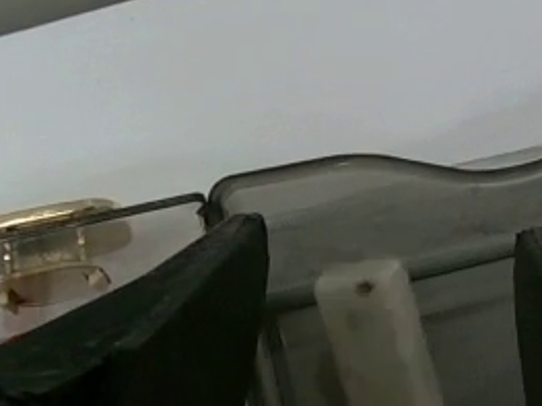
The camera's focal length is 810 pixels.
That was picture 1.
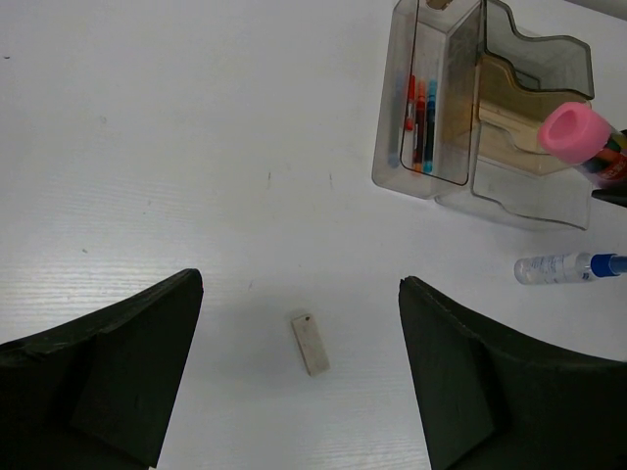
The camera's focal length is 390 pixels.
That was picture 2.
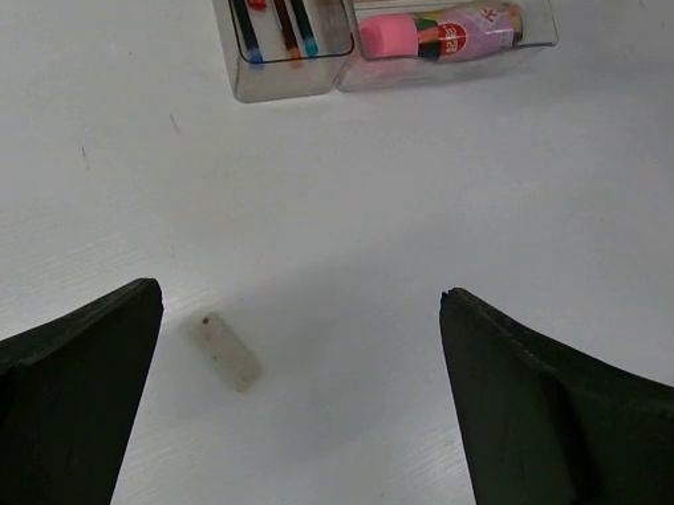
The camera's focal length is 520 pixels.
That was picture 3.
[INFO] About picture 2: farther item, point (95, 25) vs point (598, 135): point (95, 25)
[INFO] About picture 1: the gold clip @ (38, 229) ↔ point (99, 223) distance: 1.3 cm
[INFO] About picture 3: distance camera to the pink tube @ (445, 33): 38.3 cm
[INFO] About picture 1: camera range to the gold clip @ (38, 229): 19.7 cm
